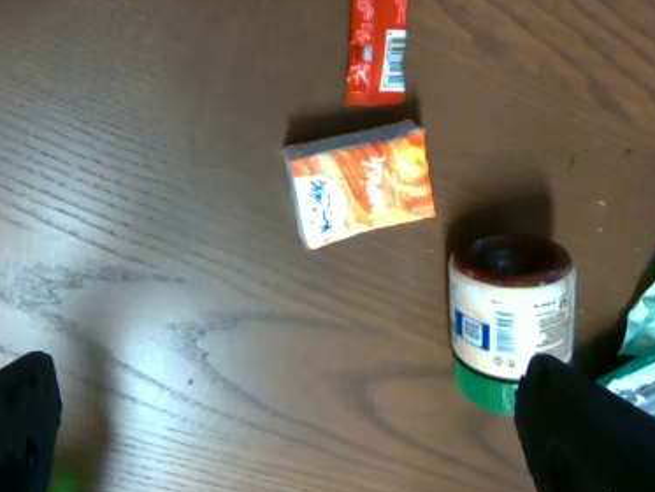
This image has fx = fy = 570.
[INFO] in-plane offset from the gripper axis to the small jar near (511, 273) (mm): right 122 and down 103
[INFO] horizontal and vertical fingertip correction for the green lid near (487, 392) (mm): right 116 and down 174
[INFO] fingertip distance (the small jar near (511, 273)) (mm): 241
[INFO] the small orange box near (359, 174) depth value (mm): 293
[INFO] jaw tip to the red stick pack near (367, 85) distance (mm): 231
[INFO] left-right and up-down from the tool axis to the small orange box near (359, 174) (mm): right 39 and down 52
